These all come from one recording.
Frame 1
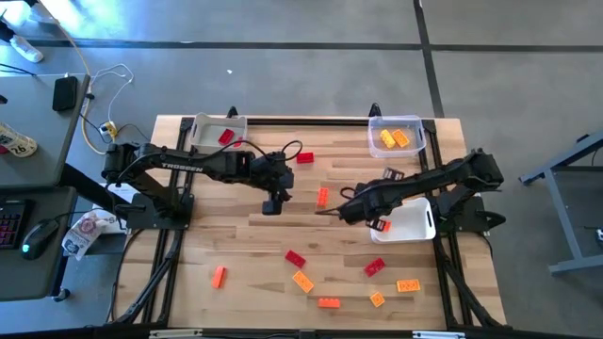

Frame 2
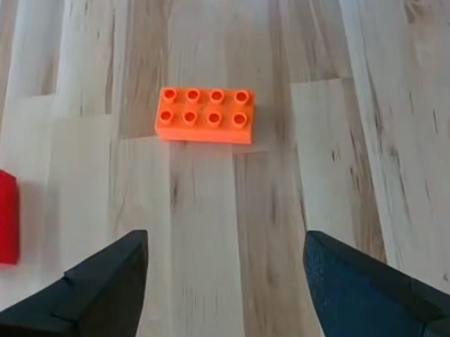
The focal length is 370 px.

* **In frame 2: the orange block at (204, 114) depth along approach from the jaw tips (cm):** 14.8
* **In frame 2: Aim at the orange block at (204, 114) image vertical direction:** up
